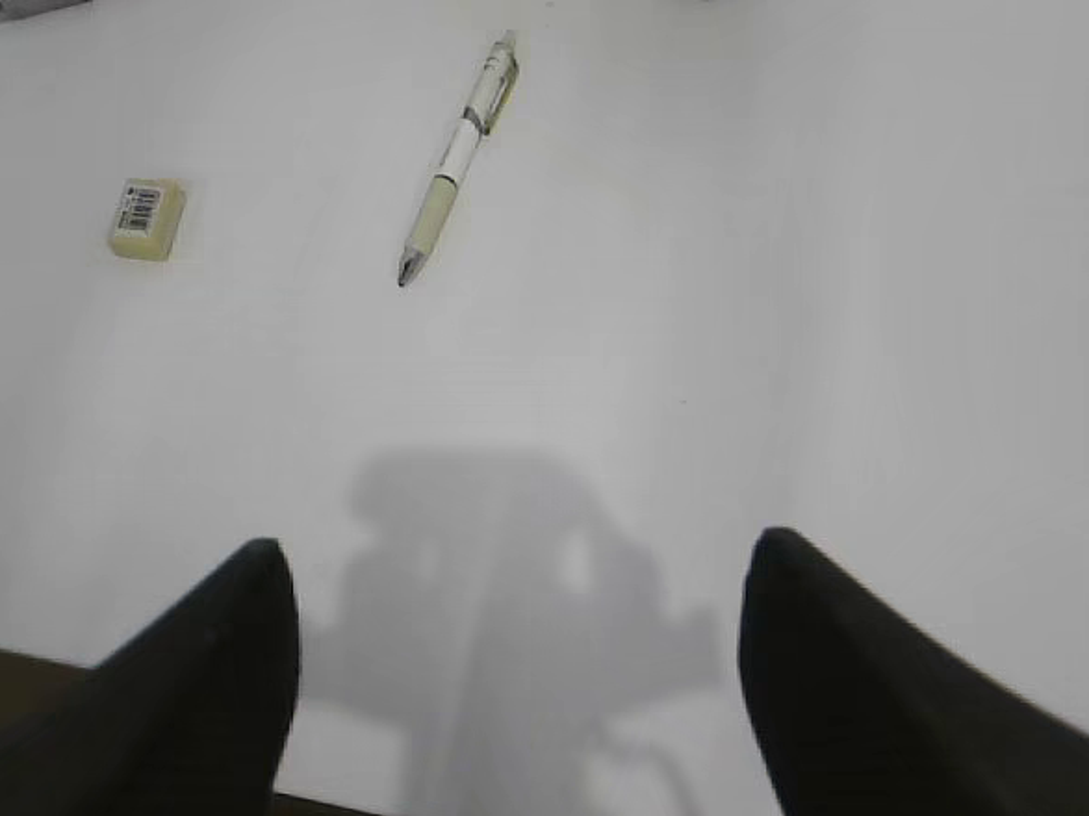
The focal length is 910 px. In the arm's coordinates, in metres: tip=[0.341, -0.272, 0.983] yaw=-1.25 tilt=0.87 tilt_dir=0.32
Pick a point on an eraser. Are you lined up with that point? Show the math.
Eraser: at (147, 217)
Spot straight below the gripper: (511, 749)
Error right in the image ≈ -0.145 m
Error up in the image ≈ 0.200 m
Image right, in the arm's axes = (cos(yaw), sin(yaw)) = (cos(-1.25), sin(-1.25)) = (0.315, -0.949)
Image up, in the arm's axes = (-sin(yaw), cos(yaw)) = (0.949, 0.315)
Move = error right × image right + error up × image up = -0.145 × (0.315, -0.949) + 0.200 × (0.949, 0.315) = (0.144, 0.201) m
Target = tip + move = (0.341, -0.272) + (0.144, 0.201) = (0.485, -0.071) m
Distance to move = √(0.144² + 0.201²) = 0.247 m
Lined up (within 0.02 m)? 0.247 ≥ 0.02, so no
